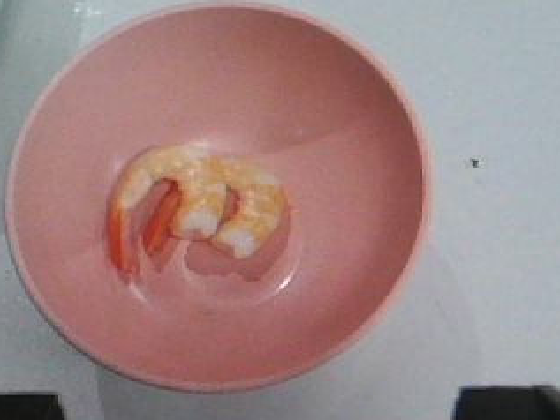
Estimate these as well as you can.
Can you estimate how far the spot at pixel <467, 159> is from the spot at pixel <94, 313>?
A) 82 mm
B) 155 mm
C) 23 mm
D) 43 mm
B)
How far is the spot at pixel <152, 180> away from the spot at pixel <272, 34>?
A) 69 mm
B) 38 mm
A)
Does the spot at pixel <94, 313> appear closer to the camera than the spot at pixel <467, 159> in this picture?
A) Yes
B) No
A)
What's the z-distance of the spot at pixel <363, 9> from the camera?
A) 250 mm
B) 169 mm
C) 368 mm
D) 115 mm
C)
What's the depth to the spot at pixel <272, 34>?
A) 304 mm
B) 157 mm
A)
